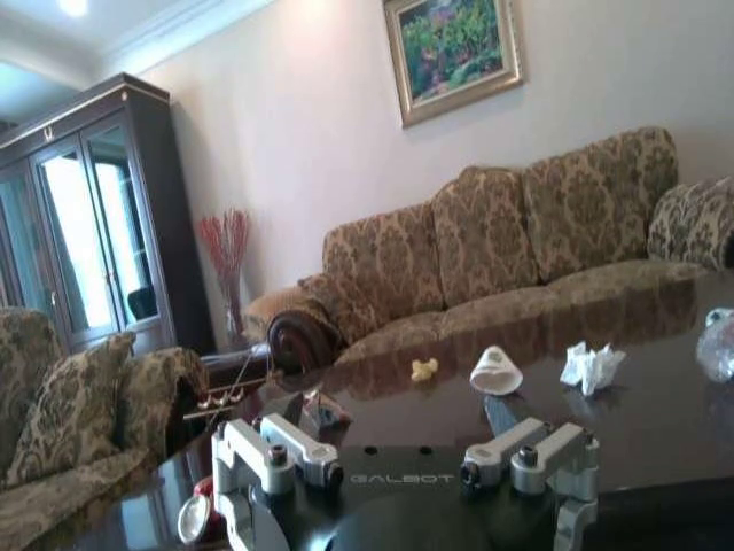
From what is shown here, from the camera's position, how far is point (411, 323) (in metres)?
1.950

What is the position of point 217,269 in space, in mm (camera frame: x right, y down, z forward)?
(-1148, -68, 2764)

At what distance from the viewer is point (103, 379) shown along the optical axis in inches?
55.84

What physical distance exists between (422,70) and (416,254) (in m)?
0.962

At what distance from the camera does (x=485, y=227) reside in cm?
218.2

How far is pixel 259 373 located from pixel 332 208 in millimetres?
1095

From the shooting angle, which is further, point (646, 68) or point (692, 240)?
point (646, 68)

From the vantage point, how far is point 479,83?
2.426 meters

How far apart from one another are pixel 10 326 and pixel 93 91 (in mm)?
1658

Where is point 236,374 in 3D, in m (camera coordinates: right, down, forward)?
(-0.742, 0.385, 2.045)

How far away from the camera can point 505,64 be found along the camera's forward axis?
237.2 cm

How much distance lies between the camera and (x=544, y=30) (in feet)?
7.572

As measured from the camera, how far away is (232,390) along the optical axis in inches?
80.23

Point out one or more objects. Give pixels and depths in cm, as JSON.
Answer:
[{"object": "cup", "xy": [496, 370], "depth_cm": 73.5}]

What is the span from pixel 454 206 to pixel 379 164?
0.638 meters

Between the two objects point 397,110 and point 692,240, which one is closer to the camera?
point 692,240

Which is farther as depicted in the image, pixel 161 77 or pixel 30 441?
pixel 161 77

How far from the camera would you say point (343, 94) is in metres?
2.644
